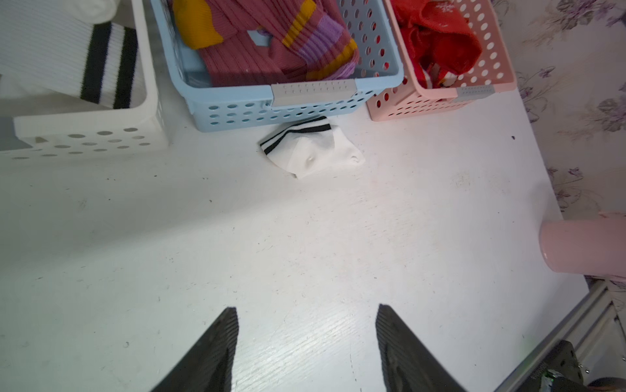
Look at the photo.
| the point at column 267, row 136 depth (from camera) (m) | 0.247 |
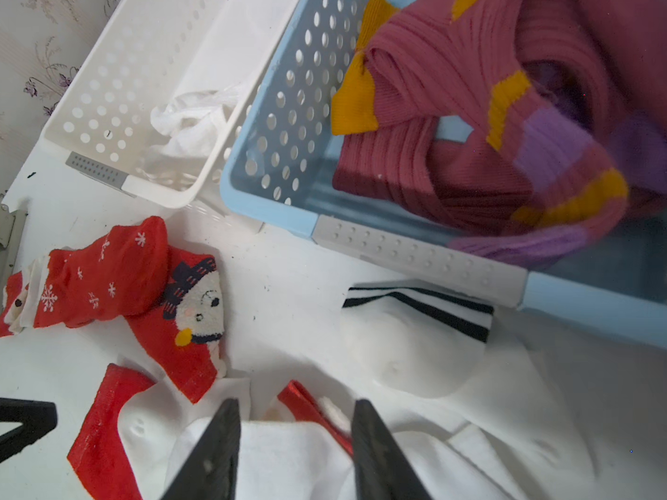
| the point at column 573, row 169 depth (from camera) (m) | 0.133 |
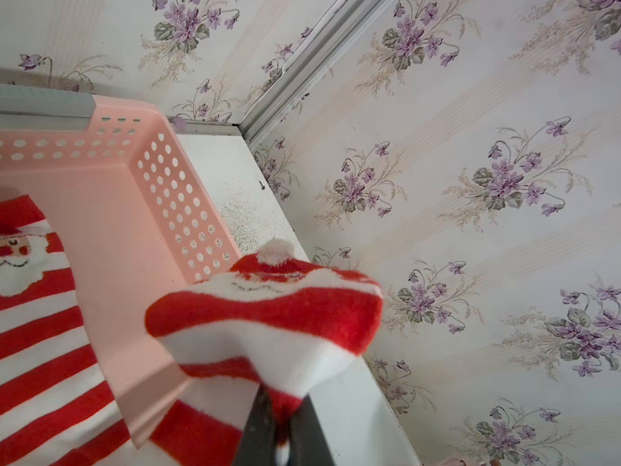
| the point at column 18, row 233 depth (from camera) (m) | 0.213 |
